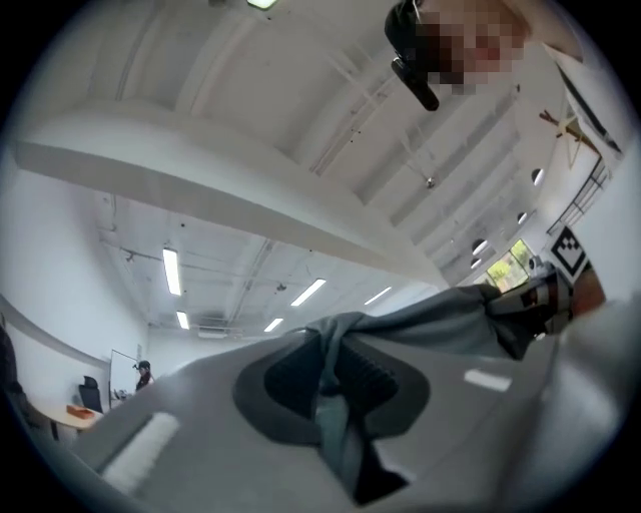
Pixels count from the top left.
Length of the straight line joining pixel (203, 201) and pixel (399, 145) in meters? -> 3.10
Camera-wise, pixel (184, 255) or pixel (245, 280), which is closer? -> pixel (184, 255)
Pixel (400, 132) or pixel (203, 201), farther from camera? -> pixel (400, 132)
